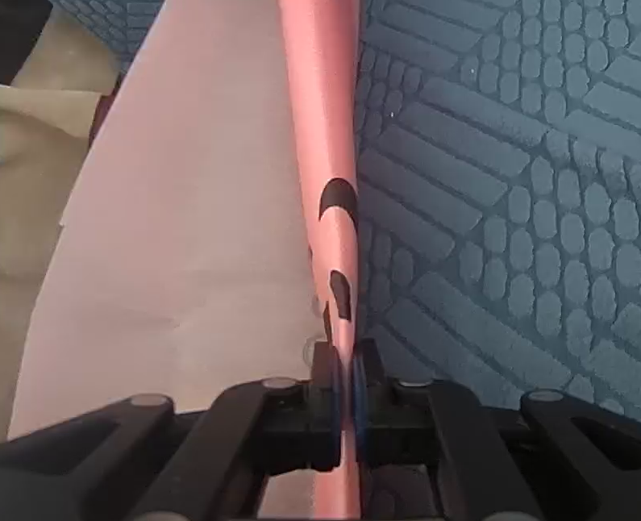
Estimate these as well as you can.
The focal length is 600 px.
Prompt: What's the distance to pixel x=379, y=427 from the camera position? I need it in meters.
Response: Approx. 0.097 meters

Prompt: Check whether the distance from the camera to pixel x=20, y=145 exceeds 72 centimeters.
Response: No

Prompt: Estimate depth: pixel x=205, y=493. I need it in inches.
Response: Approx. 2.6 inches

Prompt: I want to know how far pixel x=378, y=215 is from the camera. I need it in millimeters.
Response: Approx. 216 millimeters

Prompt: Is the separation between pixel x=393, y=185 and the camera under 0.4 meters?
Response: Yes

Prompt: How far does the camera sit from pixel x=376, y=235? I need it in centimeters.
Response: Approx. 21.3 centimeters

